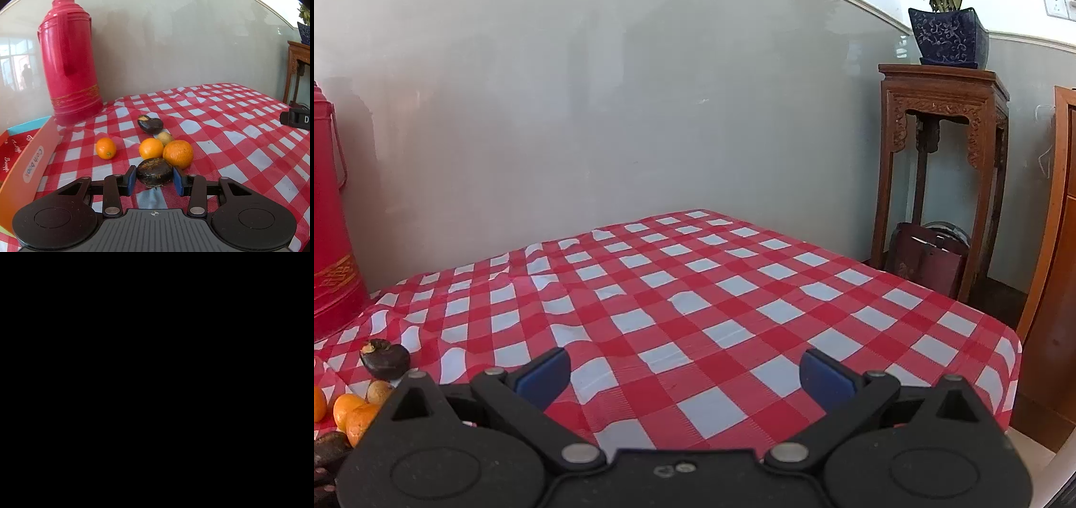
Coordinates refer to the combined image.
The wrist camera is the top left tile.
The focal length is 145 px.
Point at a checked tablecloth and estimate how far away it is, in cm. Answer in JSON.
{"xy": [232, 136], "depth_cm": 22.1}
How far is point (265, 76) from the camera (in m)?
0.64
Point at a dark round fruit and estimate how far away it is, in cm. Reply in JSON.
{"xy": [154, 172], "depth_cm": 13.3}
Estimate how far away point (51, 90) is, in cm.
28.3
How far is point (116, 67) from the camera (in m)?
0.43
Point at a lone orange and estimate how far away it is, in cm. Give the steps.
Location: (106, 148)
Endpoints: (98, 156), (113, 141)
Span in pixels = √((113 − 98)² + (156 − 141)²) = 21 px
Physical span ≈ 3.1 cm
Distance from the camera = focal length × physical span / span in pixels = 145 × 3.1 / 21 = 21.4 cm
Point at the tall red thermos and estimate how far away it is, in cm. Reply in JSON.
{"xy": [69, 64], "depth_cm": 25.3}
